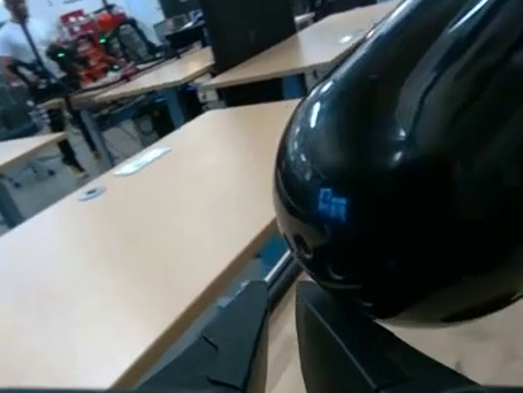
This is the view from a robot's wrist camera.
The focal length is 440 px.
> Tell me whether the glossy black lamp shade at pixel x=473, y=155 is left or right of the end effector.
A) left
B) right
B) right
